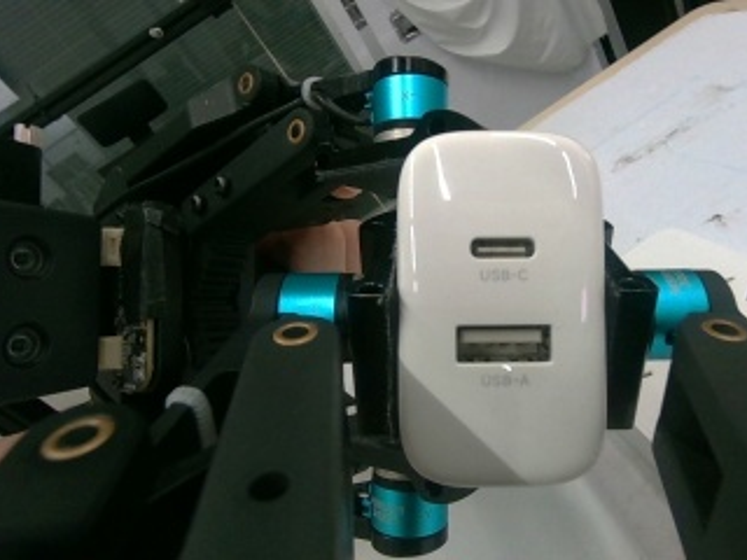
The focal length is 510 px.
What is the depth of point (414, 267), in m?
0.080
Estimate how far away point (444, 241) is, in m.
0.080
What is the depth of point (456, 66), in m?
1.747
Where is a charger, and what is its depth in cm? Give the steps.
Position in the image: (500, 276)
Opposite edges: (501, 134), (501, 484)
Apparent size = 484 - 134 = 350 px
Physical size ≈ 5.6 cm
Depth = focal length * physical size / apparent size = 510 * 5.6 / 350 = 8.2 cm
